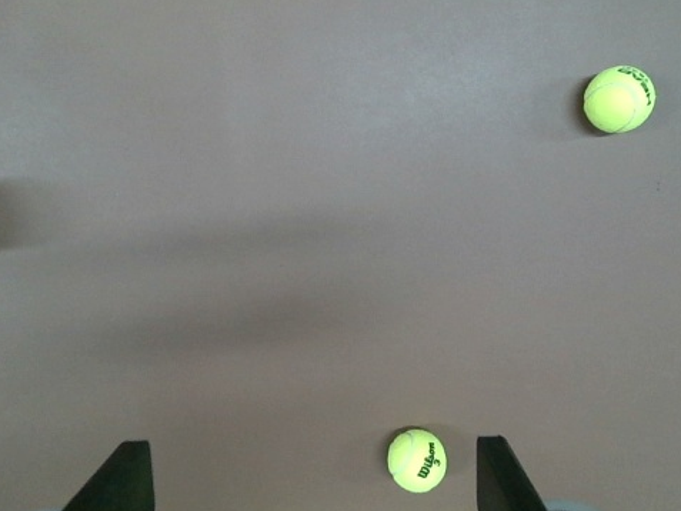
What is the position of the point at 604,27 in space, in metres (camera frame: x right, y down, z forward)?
(0.280, -0.242, 0.571)

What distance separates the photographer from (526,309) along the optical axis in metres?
0.64

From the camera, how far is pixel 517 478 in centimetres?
12.4

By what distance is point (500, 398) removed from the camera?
66.1cm

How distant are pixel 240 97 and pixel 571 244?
404mm

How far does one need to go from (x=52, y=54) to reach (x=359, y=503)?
2.071ft

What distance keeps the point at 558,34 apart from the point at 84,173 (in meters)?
0.54

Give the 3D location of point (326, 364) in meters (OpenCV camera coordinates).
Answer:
(-0.017, 0.129, 0.658)

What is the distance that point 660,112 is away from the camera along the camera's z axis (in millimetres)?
587

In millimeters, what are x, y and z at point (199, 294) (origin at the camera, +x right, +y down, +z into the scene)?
(-163, 45, 644)

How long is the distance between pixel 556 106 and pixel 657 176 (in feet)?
0.46

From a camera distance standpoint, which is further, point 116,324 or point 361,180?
point 116,324

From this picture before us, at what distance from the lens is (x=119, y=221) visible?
0.63 meters

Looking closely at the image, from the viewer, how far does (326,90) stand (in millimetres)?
593

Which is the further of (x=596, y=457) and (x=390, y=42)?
(x=596, y=457)

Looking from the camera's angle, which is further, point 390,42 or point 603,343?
point 603,343

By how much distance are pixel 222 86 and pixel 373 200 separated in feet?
0.68

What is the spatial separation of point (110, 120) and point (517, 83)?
44.5cm

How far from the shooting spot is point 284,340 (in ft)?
2.14

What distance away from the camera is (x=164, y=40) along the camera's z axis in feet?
1.93

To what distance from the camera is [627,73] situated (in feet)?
1.75
